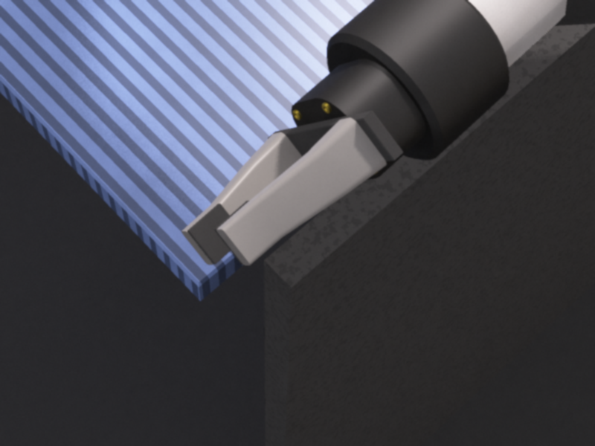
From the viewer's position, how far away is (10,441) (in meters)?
1.538

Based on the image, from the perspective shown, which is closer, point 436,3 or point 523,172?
point 436,3

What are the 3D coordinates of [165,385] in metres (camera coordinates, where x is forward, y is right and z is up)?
(1.565, -0.138, -0.170)

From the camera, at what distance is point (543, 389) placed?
1.571 meters

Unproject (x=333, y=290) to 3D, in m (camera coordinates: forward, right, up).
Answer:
(0.812, 0.020, -0.036)

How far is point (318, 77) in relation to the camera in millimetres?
1017

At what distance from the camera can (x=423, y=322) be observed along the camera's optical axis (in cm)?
106.9

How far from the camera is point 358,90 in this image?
25.63 inches

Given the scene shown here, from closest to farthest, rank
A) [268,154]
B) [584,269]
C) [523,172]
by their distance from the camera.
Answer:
[268,154]
[523,172]
[584,269]

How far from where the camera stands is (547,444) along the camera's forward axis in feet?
5.076

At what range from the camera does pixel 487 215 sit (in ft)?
3.154

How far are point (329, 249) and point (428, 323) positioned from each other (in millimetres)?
344

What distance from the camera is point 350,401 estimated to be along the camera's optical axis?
1.083 metres

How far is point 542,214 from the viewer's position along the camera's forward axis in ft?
3.609

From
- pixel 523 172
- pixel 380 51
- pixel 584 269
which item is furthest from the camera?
pixel 584 269

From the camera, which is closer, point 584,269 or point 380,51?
point 380,51

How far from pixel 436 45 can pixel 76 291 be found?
1006mm

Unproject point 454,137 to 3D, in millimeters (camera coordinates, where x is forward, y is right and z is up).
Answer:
(677, 71, 39)

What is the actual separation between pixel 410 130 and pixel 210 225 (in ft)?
0.323

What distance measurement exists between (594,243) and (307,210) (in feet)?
2.691

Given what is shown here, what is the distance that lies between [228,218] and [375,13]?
11.7 cm

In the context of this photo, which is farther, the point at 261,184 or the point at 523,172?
the point at 523,172

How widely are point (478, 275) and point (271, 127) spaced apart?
0.202 m
